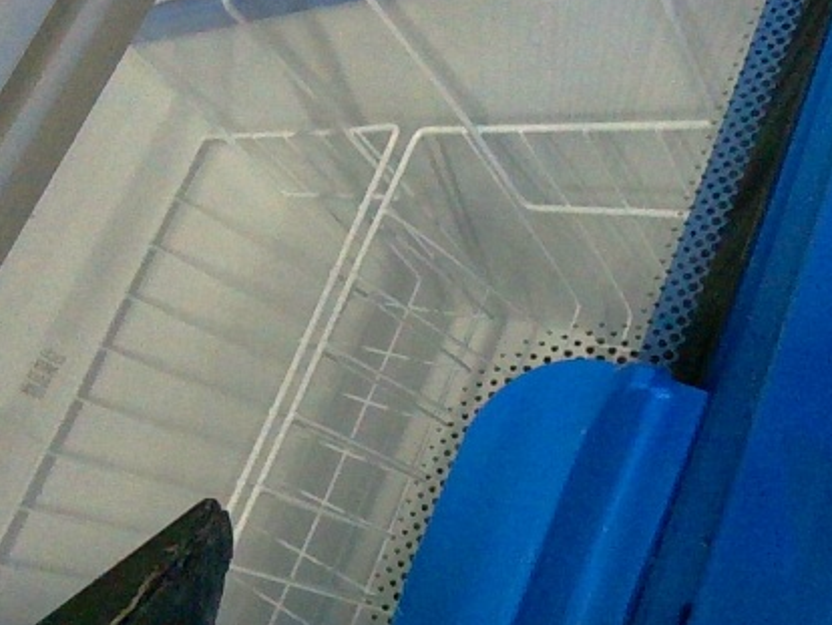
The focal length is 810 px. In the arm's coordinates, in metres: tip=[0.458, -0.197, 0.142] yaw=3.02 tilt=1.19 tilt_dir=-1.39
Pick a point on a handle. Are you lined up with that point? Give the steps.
Handle: at (539, 575)
Where the gripper would land, going straight down: (674, 607)
Error right in the image ≈ -0.017 m
Error up in the image ≈ 0.004 m
Image right, in the arm's axes = (cos(yaw), sin(yaw)) = (cos(3.02), sin(3.02)) = (-0.993, 0.121)
Image up, in the arm's axes = (-sin(yaw), cos(yaw)) = (-0.121, -0.993)
Move = error right · image right + error up · image up = -0.017 · (-0.993, 0.121) + 0.004 · (-0.121, -0.993) = (0.016, -0.006) m
New position = tip + move = (0.458, -0.197) + (0.016, -0.006) = (0.474, -0.203) m
Distance to move = √(0.016² + (-0.006)²) = 0.017 m
Lined up (within 0.02 m)? 0.017 < 0.02, so yes
